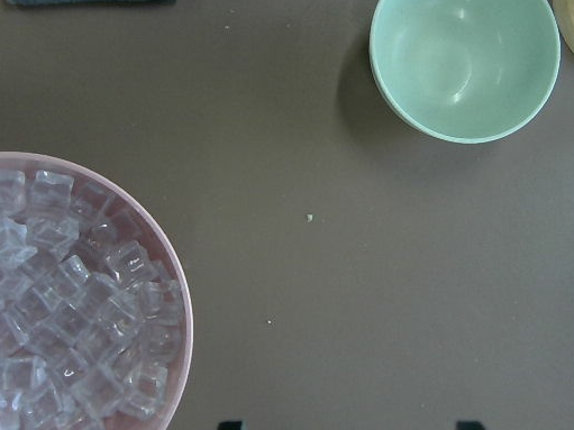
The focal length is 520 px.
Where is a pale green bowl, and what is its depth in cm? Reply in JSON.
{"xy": [466, 42], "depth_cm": 39.8}
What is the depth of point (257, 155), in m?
0.391
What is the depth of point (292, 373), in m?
0.385
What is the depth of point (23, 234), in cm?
31.7
